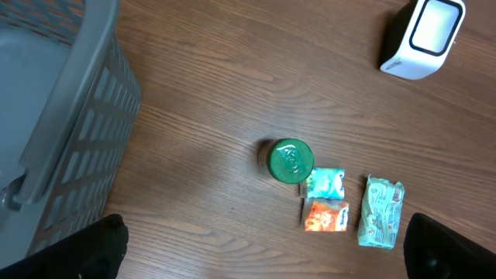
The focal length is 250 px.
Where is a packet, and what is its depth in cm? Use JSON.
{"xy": [384, 194], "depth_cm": 44.7}
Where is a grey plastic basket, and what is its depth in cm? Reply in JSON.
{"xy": [71, 94], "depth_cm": 13.6}
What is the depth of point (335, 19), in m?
0.470
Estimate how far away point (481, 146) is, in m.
0.511
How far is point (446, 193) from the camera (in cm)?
49.3
